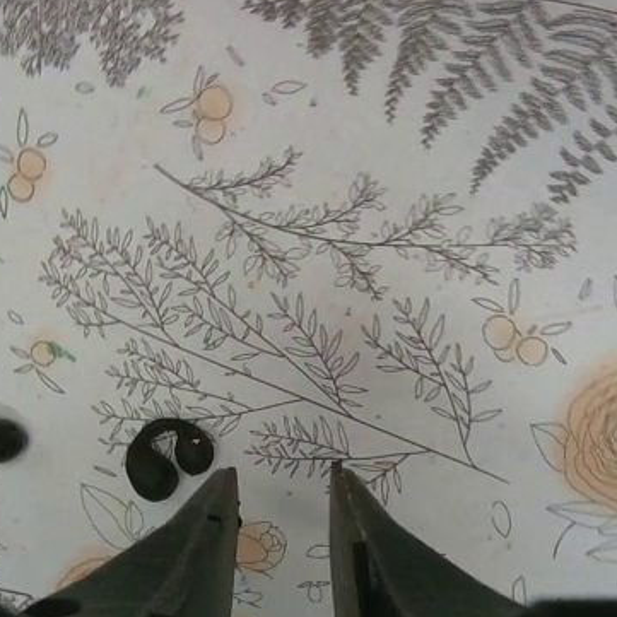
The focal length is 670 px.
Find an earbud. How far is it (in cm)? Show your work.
Location: (149, 470)
Opposite edges: (129, 480), (201, 430)
Apparent size = √((201 − 129)² + (480 − 430)²) = 88 px
True size ≈ 2.7 cm
Depth = focal length × true size / apparent size = 670 × 2.7 / 88 = 20.6 cm
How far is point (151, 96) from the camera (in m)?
0.197
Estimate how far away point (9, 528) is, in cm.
22.6
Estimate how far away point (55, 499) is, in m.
0.221
